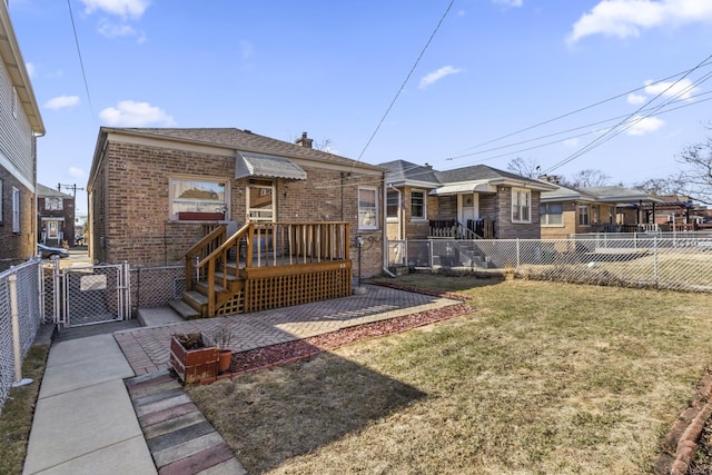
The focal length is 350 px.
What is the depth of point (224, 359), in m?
4.113
